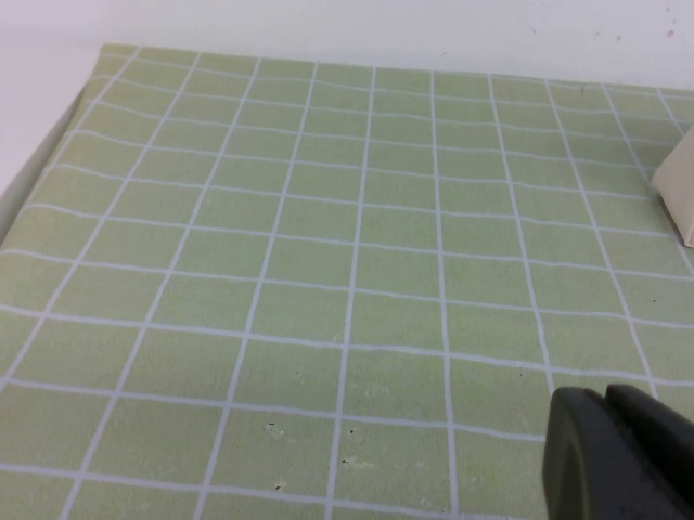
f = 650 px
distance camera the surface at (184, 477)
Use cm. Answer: ~27.1 centimeters
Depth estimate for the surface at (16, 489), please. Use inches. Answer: ~10.3 inches
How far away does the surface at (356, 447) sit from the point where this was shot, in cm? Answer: ~28.5 centimeters
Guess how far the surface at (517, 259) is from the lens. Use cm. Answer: ~39.2 centimeters
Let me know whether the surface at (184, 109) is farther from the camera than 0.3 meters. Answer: yep
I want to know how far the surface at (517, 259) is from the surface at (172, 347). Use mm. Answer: ~205 millimeters
